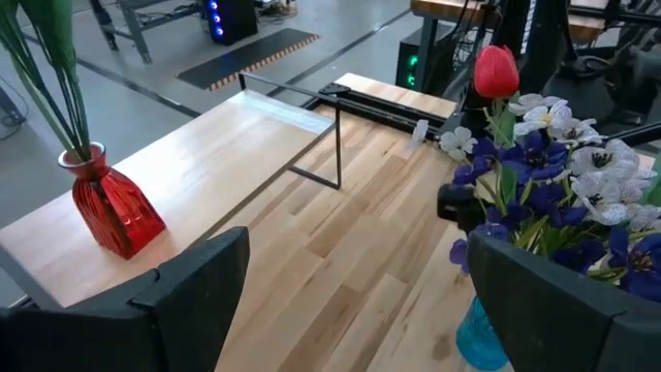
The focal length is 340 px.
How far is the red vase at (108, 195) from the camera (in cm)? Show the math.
Actual size ≈ 5.6 cm
Endpoints: (82, 215), (130, 180)
Size in pixels = √((130 − 82)² + (215 − 180)²) = 59 px
Distance = focal length × actual size / size in pixels = 340 × 5.6 / 59 = 32.3 cm
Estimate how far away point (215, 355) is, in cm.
8.4
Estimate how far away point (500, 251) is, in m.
0.091
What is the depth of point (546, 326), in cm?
7.4
